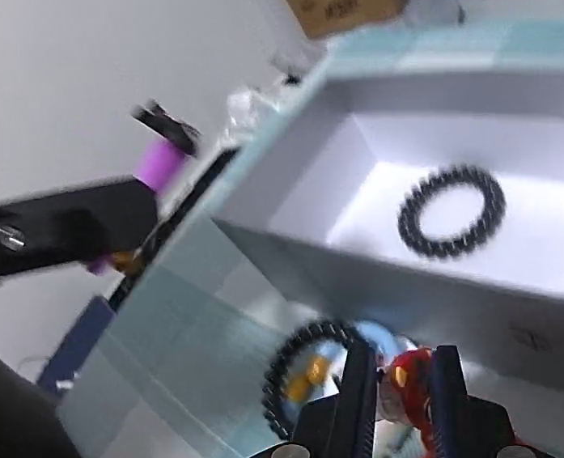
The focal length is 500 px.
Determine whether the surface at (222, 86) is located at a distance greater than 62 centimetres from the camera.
yes

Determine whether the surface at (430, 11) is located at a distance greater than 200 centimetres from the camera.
no

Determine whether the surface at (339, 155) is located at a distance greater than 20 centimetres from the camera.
yes

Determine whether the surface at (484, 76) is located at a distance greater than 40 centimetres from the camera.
no

